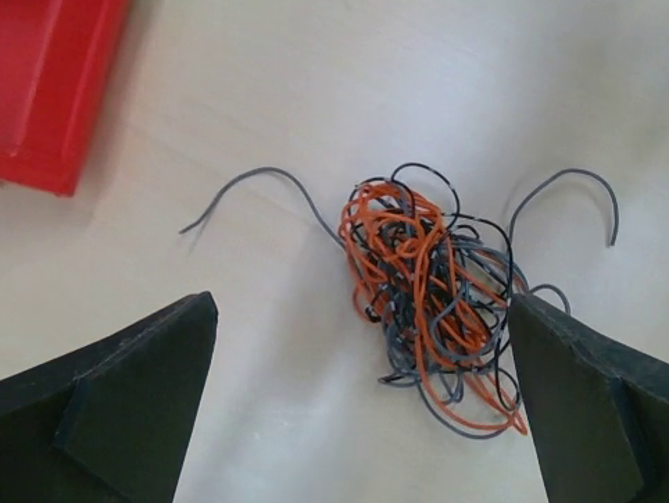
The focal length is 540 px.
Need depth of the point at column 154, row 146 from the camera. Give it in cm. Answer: 27.7 centimetres
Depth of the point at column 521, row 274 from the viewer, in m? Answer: 0.254 metres
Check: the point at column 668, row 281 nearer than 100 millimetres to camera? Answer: No
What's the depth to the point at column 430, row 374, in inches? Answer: 9.8 inches
